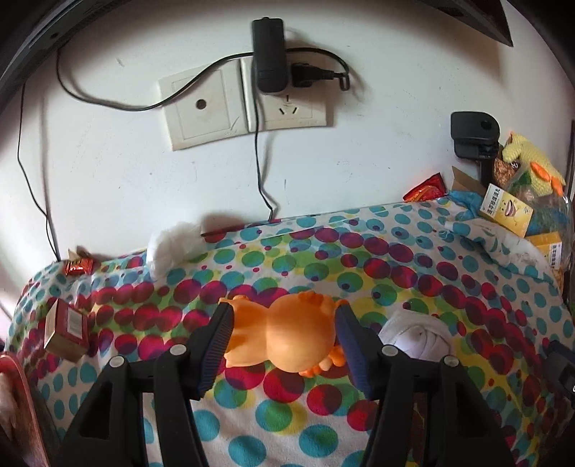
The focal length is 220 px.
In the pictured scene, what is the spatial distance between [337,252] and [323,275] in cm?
3.7

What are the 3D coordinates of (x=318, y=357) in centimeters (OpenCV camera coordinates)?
(2.2, 6.9, 12.6)

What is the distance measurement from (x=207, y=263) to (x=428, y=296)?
232 millimetres

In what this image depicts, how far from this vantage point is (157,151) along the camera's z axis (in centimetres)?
19.9

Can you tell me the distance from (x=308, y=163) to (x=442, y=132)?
0.23m

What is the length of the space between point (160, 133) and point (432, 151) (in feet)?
1.21

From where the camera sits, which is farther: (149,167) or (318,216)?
(318,216)

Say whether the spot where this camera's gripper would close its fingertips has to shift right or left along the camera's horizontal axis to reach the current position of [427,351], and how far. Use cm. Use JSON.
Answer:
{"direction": "right", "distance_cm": 8.3}

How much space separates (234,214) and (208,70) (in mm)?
177

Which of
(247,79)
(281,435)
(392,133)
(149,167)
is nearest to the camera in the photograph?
(281,435)

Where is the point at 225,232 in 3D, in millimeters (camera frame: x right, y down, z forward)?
(-74, -20, 272)

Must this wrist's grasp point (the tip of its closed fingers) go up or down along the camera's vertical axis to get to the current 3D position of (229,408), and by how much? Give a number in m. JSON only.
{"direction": "down", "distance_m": 0.077}

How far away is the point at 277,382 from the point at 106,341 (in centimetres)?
17.4

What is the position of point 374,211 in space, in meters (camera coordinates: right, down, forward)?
(0.125, -0.051, 0.283)

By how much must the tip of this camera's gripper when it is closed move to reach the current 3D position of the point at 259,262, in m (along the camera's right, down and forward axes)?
(-0.025, -0.020, 0.100)

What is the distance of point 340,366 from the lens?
0.453 ft

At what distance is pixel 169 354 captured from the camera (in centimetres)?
6.9

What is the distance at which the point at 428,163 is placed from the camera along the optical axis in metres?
0.27

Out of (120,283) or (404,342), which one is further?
(120,283)

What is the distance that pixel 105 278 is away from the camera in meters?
0.23

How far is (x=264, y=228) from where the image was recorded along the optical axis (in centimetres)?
27.2

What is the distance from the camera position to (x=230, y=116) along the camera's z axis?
191 mm

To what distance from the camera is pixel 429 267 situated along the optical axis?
0.20 meters

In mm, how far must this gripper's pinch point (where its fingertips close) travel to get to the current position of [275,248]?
120

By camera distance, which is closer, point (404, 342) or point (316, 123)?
point (404, 342)

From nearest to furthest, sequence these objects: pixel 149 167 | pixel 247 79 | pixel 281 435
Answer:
pixel 281 435
pixel 247 79
pixel 149 167

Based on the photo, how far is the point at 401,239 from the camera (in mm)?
238
